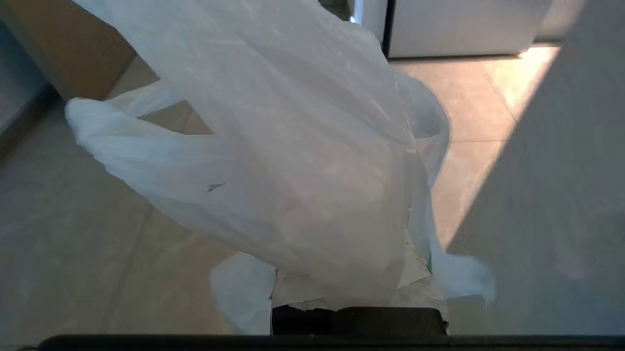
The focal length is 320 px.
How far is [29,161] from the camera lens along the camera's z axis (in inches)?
42.13

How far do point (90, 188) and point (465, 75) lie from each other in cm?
145.9

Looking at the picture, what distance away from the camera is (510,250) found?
27.0 centimetres

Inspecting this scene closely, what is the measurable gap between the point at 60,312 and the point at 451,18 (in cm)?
159.5

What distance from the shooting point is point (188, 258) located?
2.638 feet

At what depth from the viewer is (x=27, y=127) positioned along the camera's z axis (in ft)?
3.818

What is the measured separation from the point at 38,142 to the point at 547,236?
1500 mm

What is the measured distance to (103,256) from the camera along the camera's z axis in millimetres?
815

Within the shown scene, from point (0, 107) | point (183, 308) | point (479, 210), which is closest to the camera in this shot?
point (479, 210)

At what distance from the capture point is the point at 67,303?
735 millimetres

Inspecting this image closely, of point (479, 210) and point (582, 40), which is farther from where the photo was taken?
point (479, 210)

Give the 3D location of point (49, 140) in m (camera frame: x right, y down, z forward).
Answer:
(-0.975, -0.131, 1.140)

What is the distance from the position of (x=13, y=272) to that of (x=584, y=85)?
1149mm

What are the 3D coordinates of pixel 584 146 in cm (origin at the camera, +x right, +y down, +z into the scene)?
(16.5, -1.9, 19.1)

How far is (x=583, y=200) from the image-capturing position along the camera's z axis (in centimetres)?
19.2

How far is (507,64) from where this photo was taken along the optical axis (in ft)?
4.521

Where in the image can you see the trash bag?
(293,146)

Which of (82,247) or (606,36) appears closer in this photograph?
(606,36)

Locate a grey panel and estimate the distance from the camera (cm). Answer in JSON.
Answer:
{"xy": [561, 170], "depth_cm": 21.0}
